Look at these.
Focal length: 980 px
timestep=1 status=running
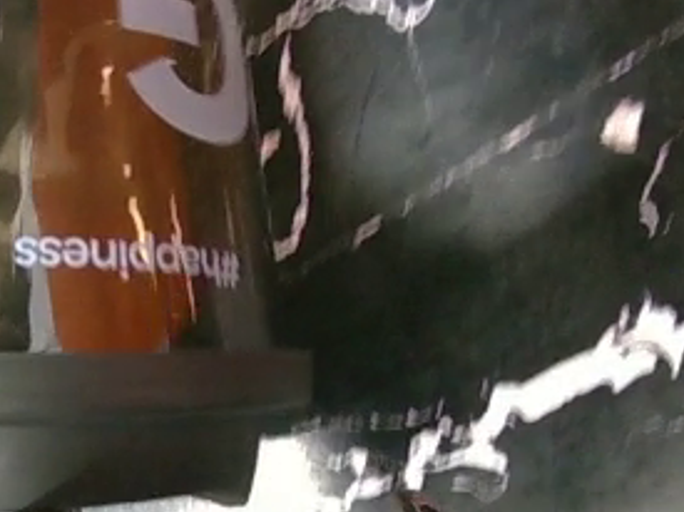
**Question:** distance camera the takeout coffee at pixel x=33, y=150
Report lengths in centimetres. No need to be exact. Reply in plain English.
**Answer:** Around 12 cm.

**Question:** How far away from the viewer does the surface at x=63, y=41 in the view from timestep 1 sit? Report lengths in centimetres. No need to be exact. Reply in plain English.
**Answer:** Depth: 13 cm.

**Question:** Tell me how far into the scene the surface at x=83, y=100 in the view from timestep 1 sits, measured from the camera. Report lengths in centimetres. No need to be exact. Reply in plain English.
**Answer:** Roughly 12 cm.

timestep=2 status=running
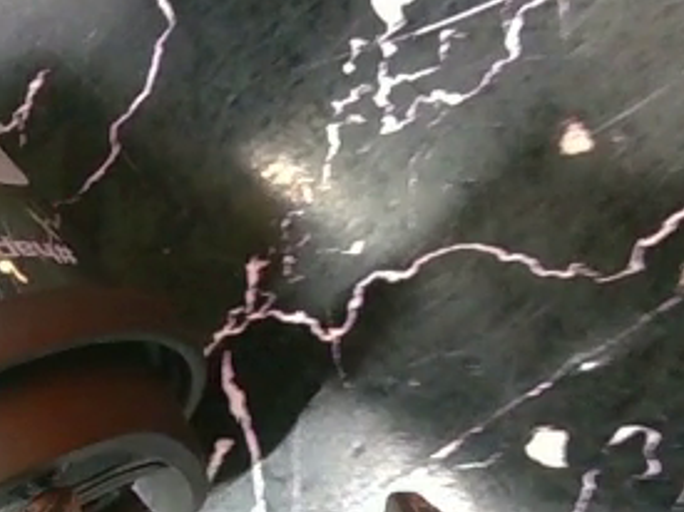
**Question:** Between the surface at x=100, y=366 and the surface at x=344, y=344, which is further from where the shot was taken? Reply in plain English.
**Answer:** The surface at x=344, y=344 is the farther one.

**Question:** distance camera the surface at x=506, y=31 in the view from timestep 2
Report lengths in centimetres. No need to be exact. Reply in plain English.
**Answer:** Depth: 16 cm.

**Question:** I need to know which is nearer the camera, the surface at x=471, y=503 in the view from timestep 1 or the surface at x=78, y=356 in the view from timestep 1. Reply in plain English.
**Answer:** The surface at x=78, y=356 in the view from timestep 1 is nearer.

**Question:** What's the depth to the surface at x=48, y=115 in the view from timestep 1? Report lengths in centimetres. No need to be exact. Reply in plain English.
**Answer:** The surface at x=48, y=115 in the view from timestep 1 sits about 12 cm away.

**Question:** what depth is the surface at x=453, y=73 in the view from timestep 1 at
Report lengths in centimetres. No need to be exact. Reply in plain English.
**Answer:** Approximately 18 cm.

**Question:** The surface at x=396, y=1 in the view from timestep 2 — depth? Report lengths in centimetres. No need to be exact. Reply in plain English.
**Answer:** Roughly 16 cm from the viewpoint.

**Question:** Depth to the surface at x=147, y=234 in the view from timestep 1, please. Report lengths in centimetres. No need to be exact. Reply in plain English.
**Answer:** It's about 12 cm away.

